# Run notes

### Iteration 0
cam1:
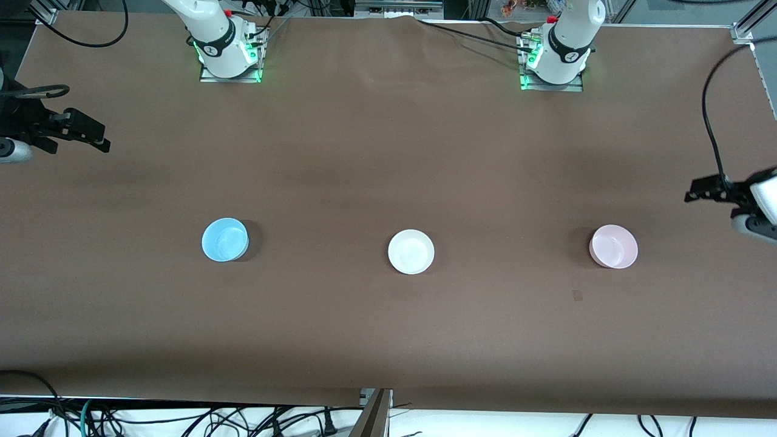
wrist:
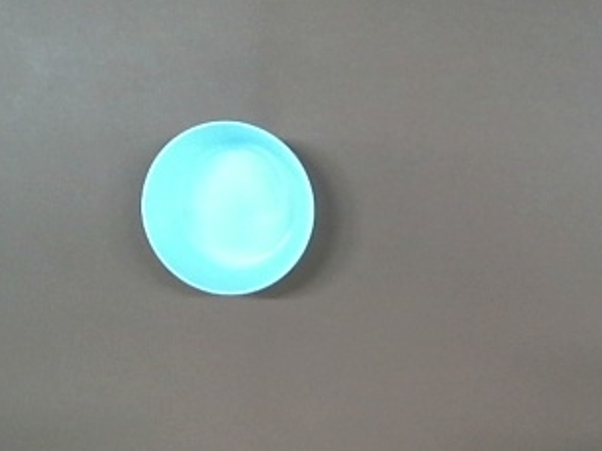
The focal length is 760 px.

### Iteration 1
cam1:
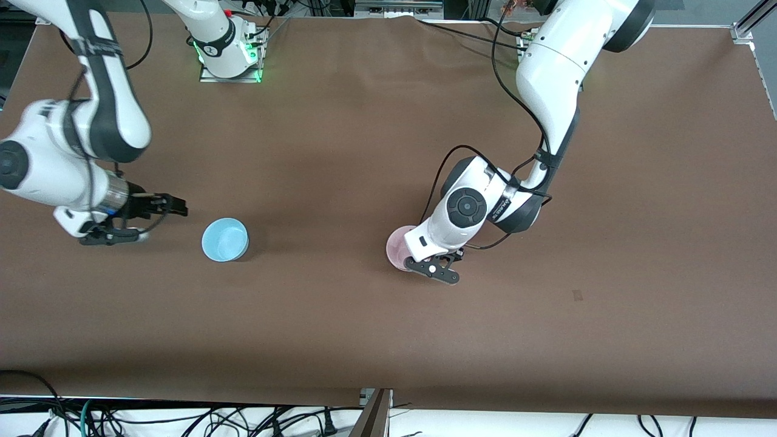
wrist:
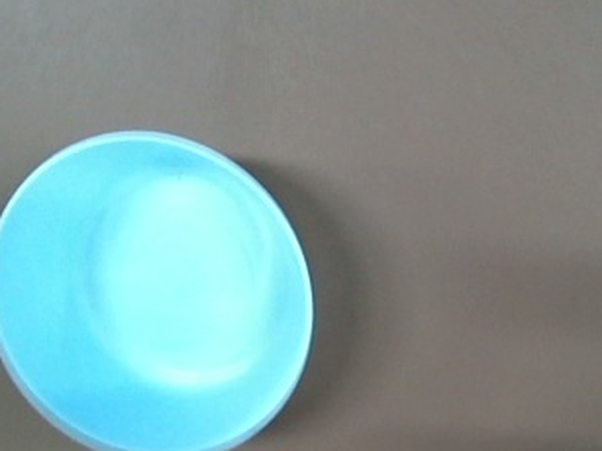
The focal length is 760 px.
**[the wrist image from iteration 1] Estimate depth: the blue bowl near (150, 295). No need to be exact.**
Around 32 centimeters.

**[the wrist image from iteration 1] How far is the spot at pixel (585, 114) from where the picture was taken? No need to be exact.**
Depth: 28 centimeters.

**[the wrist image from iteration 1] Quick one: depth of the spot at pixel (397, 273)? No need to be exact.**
Its depth is about 30 centimeters.

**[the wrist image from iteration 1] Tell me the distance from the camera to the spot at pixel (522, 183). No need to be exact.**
Somewhere near 29 centimeters.

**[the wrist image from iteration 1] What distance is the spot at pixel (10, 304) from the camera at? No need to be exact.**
I'd say 29 centimeters.

